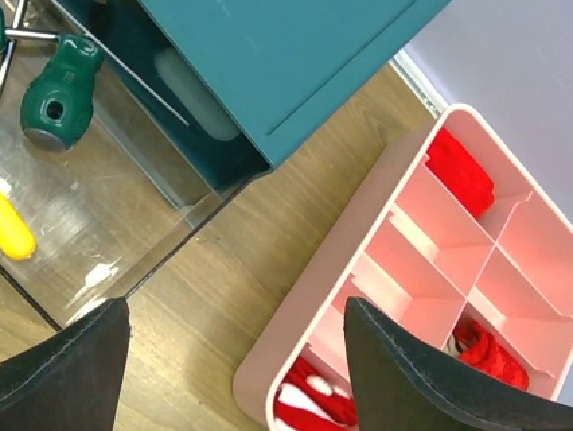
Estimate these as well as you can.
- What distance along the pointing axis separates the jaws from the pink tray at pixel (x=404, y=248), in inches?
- About 7.4 inches
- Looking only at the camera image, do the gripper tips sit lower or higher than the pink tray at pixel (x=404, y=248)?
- Lower
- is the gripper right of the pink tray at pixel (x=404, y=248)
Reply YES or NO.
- NO
